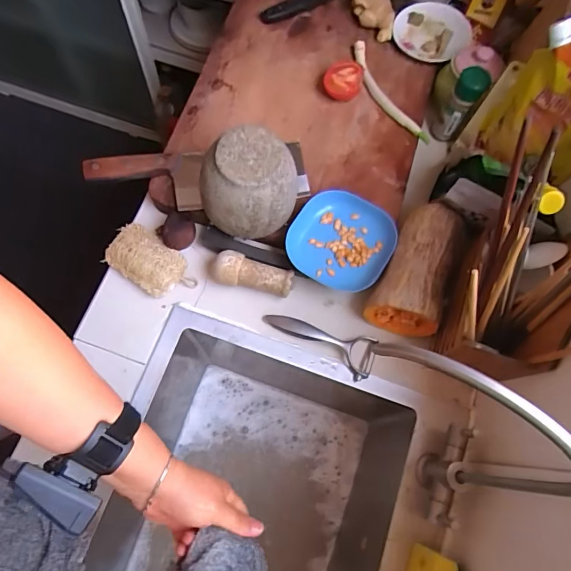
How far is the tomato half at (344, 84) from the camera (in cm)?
61.9
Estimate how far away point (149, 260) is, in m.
0.559
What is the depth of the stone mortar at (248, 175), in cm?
53.0
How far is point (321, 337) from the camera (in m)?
0.537
